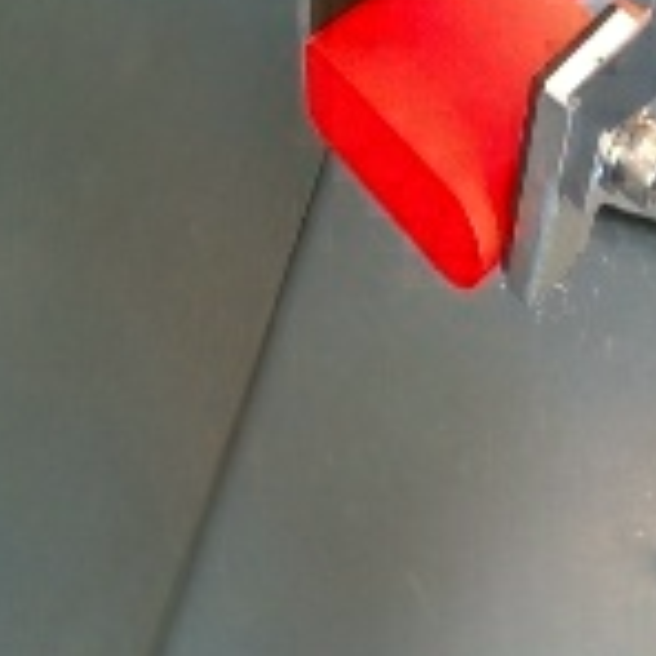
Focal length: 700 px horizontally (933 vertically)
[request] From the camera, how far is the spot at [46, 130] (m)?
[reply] 0.260 meters
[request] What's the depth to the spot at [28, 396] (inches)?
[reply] 9.6 inches
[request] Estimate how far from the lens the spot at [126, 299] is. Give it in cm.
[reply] 27.6 centimeters
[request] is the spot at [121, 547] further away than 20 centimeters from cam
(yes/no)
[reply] Yes
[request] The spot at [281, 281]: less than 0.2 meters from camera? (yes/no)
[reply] No
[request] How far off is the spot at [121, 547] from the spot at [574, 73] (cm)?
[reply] 21.5 centimeters
